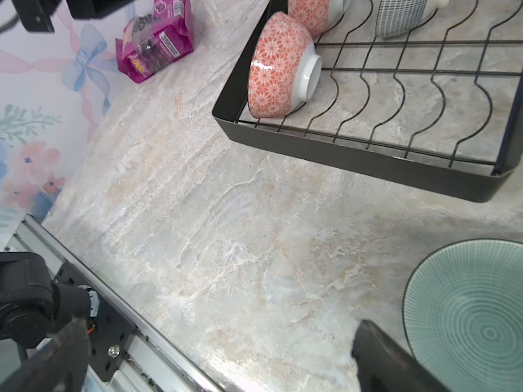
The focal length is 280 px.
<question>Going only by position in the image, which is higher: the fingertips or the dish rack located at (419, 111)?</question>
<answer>the dish rack located at (419, 111)</answer>
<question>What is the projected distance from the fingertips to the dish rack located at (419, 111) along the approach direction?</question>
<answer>~25.5 cm</answer>
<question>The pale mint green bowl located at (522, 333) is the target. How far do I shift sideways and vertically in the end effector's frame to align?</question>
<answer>right 22.1 cm, then down 10.4 cm</answer>
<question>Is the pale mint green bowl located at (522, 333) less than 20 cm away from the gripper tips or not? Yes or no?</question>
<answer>no</answer>
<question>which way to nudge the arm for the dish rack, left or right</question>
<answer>right</answer>
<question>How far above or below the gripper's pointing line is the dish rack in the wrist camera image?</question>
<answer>up 0.6 cm</answer>
